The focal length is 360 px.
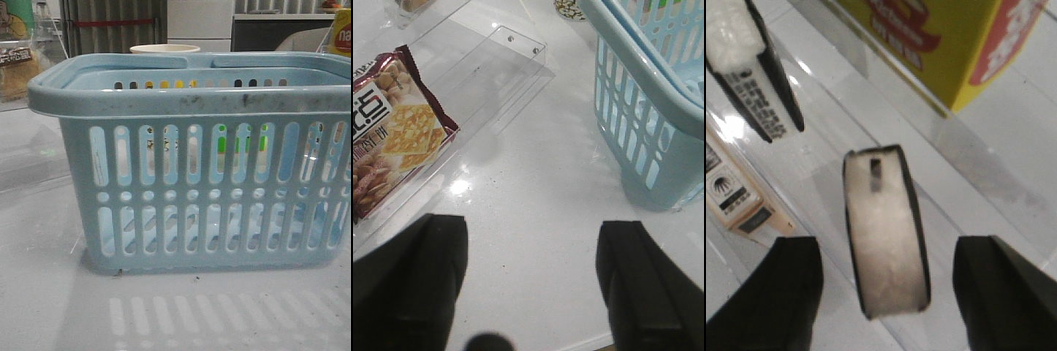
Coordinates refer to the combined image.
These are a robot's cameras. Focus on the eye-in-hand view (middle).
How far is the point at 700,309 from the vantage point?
0.248ft

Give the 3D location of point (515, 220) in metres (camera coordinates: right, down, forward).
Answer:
(-0.014, 0.049, 0.391)

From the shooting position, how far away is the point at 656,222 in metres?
0.383

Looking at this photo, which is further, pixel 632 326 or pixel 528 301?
pixel 528 301

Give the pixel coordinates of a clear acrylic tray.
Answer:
(484, 81)

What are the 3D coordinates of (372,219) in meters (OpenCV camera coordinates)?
(-0.167, 0.047, 0.394)

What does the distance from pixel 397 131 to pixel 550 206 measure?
0.585 ft

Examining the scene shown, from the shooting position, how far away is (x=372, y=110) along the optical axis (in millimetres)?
339

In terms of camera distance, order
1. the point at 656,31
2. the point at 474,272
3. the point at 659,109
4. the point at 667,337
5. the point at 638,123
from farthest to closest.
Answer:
the point at 656,31
the point at 474,272
the point at 638,123
the point at 659,109
the point at 667,337

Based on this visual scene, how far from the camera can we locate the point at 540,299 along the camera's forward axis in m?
0.349

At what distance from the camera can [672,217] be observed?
38.5 centimetres

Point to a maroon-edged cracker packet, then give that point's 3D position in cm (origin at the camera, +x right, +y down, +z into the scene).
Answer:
(375,131), at (-14.7, -4.2, 34.8)

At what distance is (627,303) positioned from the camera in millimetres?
81

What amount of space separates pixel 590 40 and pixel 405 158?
32.8 cm

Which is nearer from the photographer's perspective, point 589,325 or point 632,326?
point 632,326

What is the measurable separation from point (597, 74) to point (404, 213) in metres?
0.260

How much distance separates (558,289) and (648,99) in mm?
203

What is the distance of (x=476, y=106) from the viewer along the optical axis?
1.561 feet

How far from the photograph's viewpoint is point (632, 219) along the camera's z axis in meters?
0.386
